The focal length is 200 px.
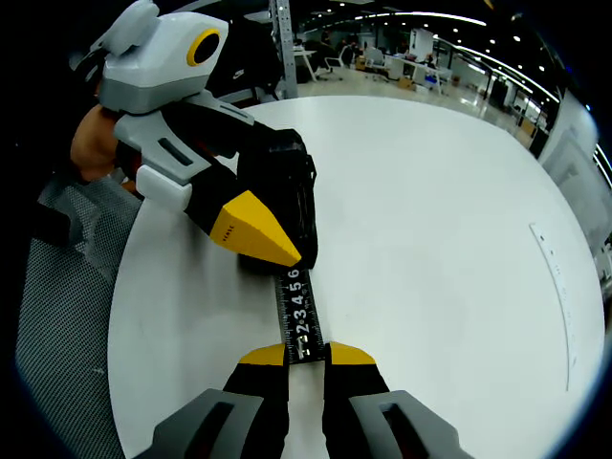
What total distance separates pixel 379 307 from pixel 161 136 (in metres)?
0.18

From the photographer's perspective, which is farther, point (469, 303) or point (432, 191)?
point (432, 191)

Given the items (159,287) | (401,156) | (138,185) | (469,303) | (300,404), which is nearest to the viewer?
(138,185)

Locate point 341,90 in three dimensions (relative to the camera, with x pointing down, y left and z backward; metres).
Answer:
(-2.300, -0.505, -2.381)

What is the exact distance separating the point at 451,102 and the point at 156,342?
457.4 centimetres

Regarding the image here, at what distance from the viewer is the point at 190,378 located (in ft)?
0.36

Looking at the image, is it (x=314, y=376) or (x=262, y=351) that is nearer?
(x=262, y=351)

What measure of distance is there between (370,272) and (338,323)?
0.04 metres

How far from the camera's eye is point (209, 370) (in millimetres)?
113

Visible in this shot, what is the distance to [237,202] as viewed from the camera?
9.8 cm

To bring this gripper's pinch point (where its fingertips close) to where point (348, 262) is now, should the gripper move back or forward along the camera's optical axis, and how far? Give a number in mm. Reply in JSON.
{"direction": "forward", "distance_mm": 26}

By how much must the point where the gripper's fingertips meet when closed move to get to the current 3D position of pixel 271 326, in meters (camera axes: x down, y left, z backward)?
(-0.004, 0.030, -0.005)

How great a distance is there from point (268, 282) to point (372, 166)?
0.16 meters

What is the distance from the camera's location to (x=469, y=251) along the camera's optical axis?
0.15m

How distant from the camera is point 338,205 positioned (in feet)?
0.59

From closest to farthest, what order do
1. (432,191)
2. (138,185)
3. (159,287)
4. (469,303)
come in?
(138,185), (469,303), (159,287), (432,191)

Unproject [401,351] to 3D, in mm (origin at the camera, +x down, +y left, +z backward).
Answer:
(74, -64, -114)

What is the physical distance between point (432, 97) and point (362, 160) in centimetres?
408.6

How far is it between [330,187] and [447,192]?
135mm

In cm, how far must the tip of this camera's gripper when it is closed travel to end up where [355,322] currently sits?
2.9

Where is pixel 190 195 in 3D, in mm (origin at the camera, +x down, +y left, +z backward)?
(-25, 61, -90)

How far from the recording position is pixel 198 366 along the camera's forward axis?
114mm

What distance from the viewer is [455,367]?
3.93 inches

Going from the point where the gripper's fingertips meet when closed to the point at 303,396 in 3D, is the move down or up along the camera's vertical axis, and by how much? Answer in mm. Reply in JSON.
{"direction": "down", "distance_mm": 37}

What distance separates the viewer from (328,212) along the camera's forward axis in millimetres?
176

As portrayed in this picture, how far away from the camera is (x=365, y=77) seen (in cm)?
288.4

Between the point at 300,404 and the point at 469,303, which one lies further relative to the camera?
the point at 469,303
